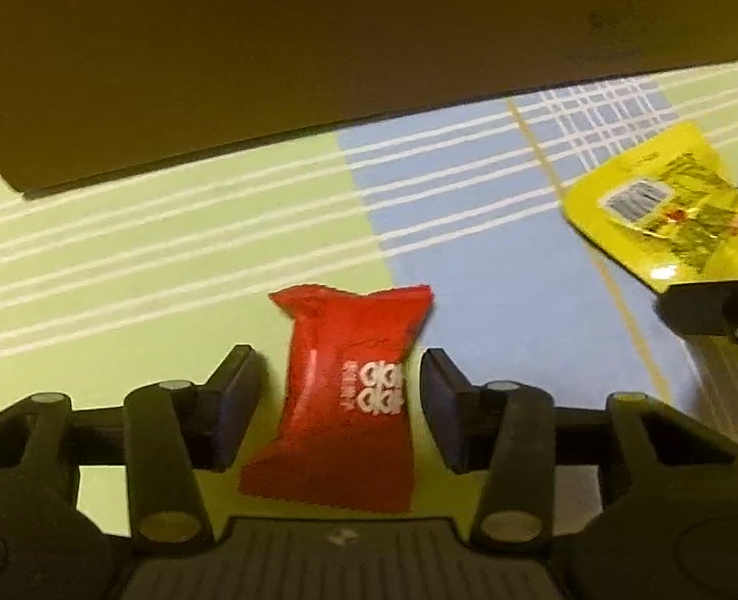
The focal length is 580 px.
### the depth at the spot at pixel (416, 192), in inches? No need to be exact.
approx. 8 in

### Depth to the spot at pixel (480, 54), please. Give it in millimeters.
approx. 187 mm

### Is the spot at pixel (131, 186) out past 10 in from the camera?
no

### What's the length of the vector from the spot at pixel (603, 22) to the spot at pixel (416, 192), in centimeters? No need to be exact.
approx. 10 cm

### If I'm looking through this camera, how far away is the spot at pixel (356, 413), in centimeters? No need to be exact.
approx. 14 cm

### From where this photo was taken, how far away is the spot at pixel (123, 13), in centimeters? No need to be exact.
approx. 13 cm

